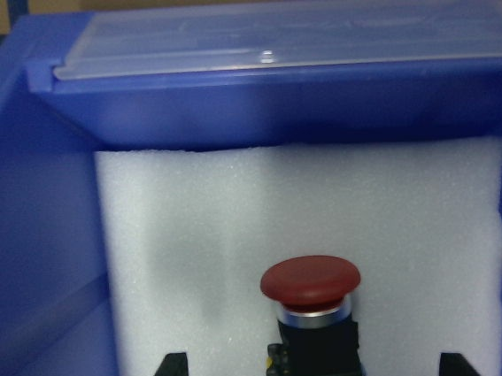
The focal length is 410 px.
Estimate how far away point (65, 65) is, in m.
0.132
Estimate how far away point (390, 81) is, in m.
0.135
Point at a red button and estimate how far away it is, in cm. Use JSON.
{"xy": [307, 283], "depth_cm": 14.8}
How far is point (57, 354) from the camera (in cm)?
14.3
